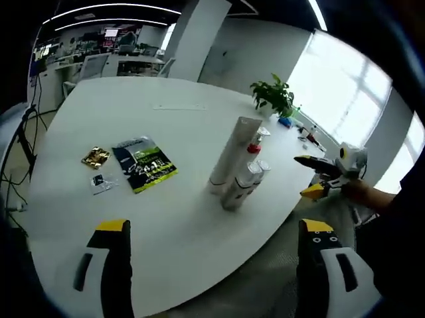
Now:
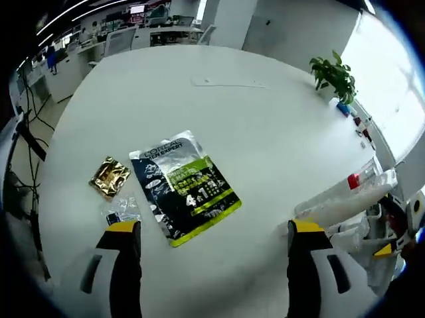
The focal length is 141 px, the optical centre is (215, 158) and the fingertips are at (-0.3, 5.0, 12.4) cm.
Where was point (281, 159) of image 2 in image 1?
[208, 151]
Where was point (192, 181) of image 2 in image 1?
[148, 159]
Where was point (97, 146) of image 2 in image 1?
[86, 140]
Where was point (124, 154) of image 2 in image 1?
[107, 145]
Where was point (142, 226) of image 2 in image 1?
[117, 182]
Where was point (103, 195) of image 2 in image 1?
[92, 166]
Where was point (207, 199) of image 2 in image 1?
[157, 167]
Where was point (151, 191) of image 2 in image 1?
[123, 163]
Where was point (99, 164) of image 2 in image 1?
[89, 150]
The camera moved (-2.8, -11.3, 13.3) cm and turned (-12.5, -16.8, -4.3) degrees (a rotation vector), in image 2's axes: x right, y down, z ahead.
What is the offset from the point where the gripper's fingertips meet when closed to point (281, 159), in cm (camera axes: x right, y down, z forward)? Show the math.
In image 1: (208, 151)
Lens distortion: small
Corrected for the turn = (208, 151) rotated by (12.5, 16.8, 4.3) degrees = (253, 119)
Disparity in y = 119 - 159 = -40 px
Pixels from centre = 119 - 158 = -39 px
Depth = (focal length * move down - pixels from centre * move ahead) / disparity = (141 * (-11.3) - (-39) * 13.3) / (-40) = (-1593.3 - (-518.7)) / (-40) = -1074.6 / (-40) = 26.9 cm
Right of the camera ≈ 13.9 cm
Down from the camera ≈ 0.1 cm
From the fingertips = (right, down, depth) - fingertips = (13.9, 0.1, 26.9) - (-0.3, 5.0, 12.4) = (14.2, -4.9, 14.5) cm
Between the fingers? no
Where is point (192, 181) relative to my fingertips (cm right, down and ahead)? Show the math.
In image 1: (148, 159)
Lens distortion: small
Corrected for the turn = (148, 159) rotated by (12.5, 16.8, 4.3) degrees = (194, 126)
Disparity in y = 126 - 181 = -55 px
Pixels from centre = 126 - 158 = -32 px
Depth = (focal length * move down - pixels from centre * move ahead) / disparity = (141 * (-11.3) - (-32) * 13.3) / (-55) = (-1593.3 - (-425.6)) / (-55) = -1167.7 / (-55) = 21.2 cm
Right of the camera = (x - centre x) * depth / focal length = (192 - 215) * 21.2 / 141 = -3.5 cm
Down from the camera = (y - centre y) * depth / focal length = (181 - 158) * 21.2 / 141 = 3.5 cm
From the fingertips = (right, down, depth) - fingertips = (-3.5, 3.5, 21.2) - (-0.3, 5.0, 12.4) = (-3.2, -1.5, 8.8) cm
Between the fingers? no
